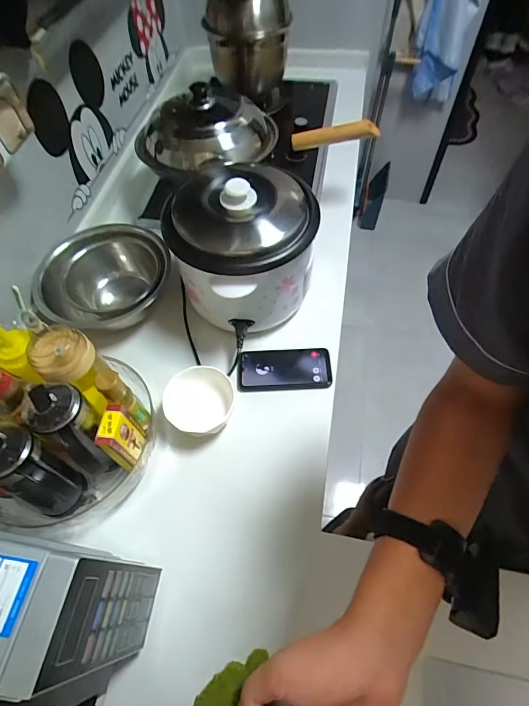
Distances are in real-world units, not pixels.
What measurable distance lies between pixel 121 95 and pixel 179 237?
0.61m

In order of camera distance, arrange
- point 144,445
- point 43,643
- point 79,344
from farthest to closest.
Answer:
point 144,445 > point 79,344 > point 43,643

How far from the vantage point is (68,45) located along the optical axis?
0.71 meters

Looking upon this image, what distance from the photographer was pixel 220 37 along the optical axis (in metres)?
0.91

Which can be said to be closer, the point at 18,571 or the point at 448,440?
the point at 18,571

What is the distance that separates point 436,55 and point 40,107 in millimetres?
1695

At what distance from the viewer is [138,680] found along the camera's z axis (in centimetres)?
49.3

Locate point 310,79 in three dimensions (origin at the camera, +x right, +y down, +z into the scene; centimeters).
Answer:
(14.9, -89.5, 126.6)

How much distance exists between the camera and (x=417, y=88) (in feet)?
5.70

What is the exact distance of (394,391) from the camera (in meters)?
1.64

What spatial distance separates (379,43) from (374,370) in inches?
52.39

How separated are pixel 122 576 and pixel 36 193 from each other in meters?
0.71

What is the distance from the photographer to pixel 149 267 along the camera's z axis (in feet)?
2.62

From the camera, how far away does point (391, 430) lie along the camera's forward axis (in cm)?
157.4

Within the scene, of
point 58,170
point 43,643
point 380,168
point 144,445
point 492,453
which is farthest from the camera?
point 380,168

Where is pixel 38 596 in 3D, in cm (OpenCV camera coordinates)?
(-17.3, 18.7, 29.8)

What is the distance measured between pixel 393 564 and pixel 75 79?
3.140 ft

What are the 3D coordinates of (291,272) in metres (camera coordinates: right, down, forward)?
(0.045, -0.132, 0.638)

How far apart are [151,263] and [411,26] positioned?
1.90 m

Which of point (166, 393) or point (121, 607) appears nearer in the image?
point (121, 607)

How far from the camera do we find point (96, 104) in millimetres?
839

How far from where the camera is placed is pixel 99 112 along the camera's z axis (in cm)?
84.6

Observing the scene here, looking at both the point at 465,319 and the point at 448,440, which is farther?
the point at 448,440
